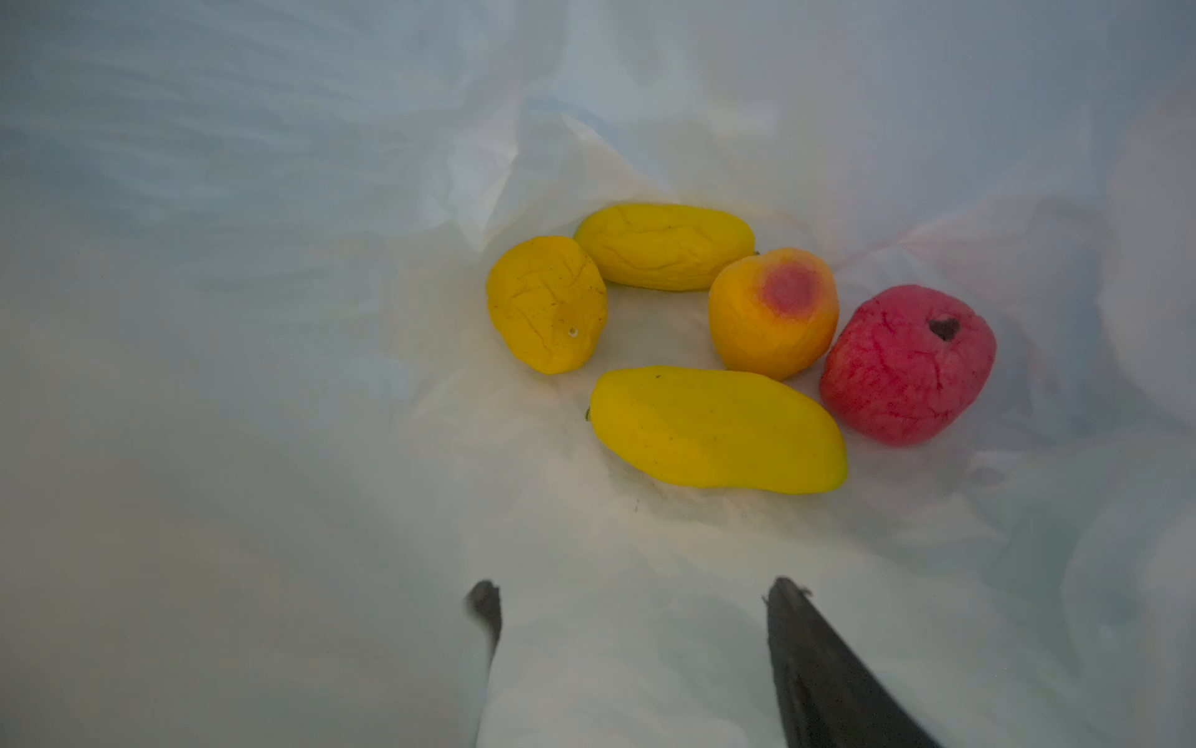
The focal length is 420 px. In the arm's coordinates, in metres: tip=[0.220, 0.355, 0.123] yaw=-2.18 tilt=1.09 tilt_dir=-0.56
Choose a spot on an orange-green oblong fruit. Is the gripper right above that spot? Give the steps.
Orange-green oblong fruit: pixel (712, 429)
Spot straight below the gripper: (651, 639)
Gap right in the picture ≈ 0.034 m
Gap up in the picture ≈ 0.076 m
Picture right, in the arm's axes = (cos(yaw), sin(yaw)) = (cos(-2.18), sin(-2.18)) = (-0.572, -0.820)
Picture up, in the arm's axes = (-sin(yaw), cos(yaw)) = (0.820, -0.572)
Move = gap right · picture right + gap up · picture up = 0.034 · (-0.572, -0.820) + 0.076 · (0.820, -0.572) = (0.043, -0.071) m
New position = tip + move = (0.220, 0.355) + (0.043, -0.071) = (0.263, 0.284) m
Length of the move = √(0.043² + (-0.071)²) = 0.083 m
Lined up (within 0.02 m)? 0.083 ≥ 0.02, so no
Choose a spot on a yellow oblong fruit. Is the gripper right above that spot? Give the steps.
Yellow oblong fruit: pixel (662, 247)
Spot straight below the gripper: (651, 639)
Gap right in the picture ≈ 0.017 m
Gap up in the picture ≈ 0.187 m
Picture right, in the arm's axes = (cos(yaw), sin(yaw)) = (cos(-2.18), sin(-2.18)) = (-0.572, -0.820)
Picture up, in the arm's axes = (-sin(yaw), cos(yaw)) = (0.820, -0.572)
Move = gap right · picture right + gap up · picture up = 0.017 · (-0.572, -0.820) + 0.187 · (0.820, -0.572) = (0.144, -0.121) m
New position = tip + move = (0.220, 0.355) + (0.144, -0.121) = (0.364, 0.234) m
Length of the move = √(0.144² + (-0.121)²) = 0.188 m
Lined up (within 0.02 m)? 0.188 ≥ 0.02, so no
